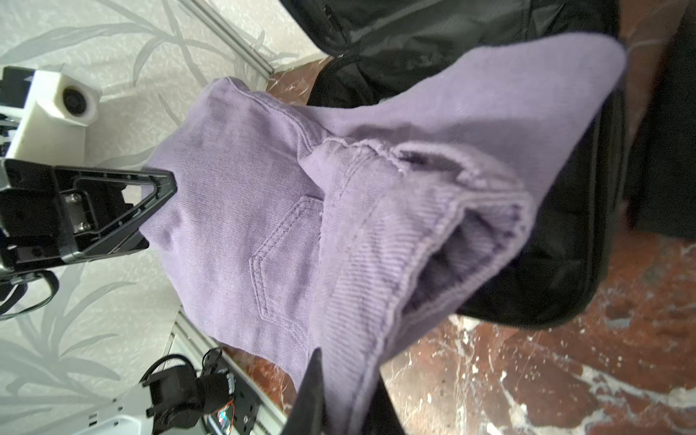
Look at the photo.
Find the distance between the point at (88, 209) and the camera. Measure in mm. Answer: 189mm
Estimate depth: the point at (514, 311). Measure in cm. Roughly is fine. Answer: 22cm
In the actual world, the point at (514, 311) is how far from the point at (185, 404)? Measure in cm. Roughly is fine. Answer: 51cm
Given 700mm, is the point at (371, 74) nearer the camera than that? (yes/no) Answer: yes
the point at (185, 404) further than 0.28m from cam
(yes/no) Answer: yes
